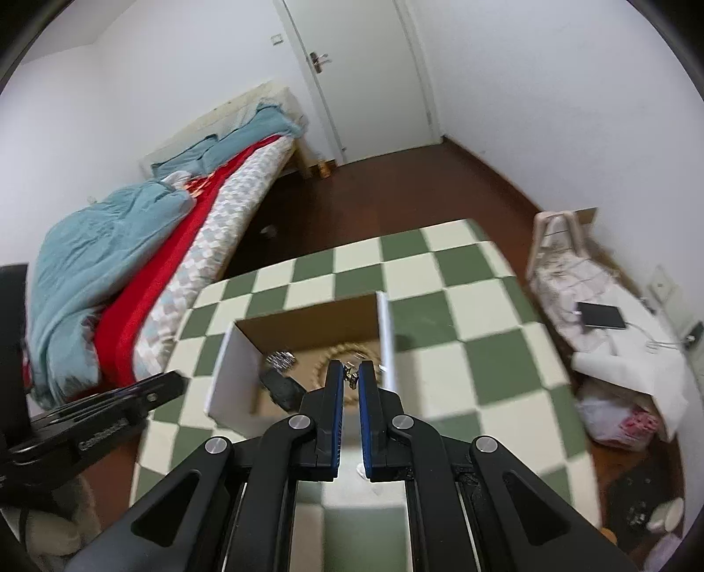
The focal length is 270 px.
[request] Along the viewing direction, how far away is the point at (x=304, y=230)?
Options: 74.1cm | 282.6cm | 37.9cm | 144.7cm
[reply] 144.7cm
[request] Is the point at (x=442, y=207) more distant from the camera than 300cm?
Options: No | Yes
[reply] No
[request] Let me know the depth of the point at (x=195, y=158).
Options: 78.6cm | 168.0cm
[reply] 168.0cm
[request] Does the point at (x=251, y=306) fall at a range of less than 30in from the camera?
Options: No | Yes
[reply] Yes
